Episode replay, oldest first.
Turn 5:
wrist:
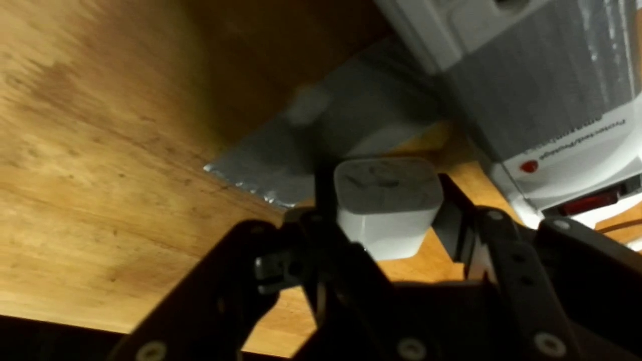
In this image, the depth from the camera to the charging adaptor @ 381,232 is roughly 5.9 inches.
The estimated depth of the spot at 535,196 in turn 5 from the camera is 5.3 inches.
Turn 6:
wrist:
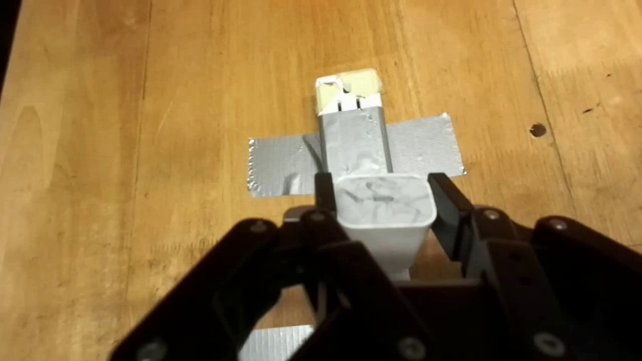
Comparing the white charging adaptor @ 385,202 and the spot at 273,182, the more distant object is the spot at 273,182.
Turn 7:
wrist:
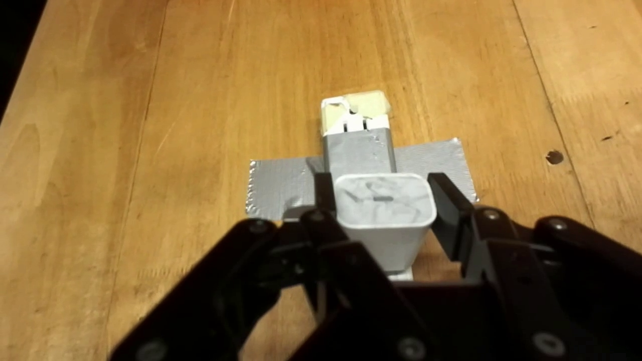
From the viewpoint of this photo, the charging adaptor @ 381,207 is 6.0 inches away.
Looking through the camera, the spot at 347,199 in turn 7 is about 6.1 inches away.
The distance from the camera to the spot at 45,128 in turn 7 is 13.3 inches.
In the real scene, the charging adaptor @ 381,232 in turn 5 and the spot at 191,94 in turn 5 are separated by 3.5 inches, point to point.
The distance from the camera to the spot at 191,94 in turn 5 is 5.0 inches.
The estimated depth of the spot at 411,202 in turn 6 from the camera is 6.0 inches.
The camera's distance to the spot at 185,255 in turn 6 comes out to 10.8 inches.
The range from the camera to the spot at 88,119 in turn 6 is 13.0 inches.
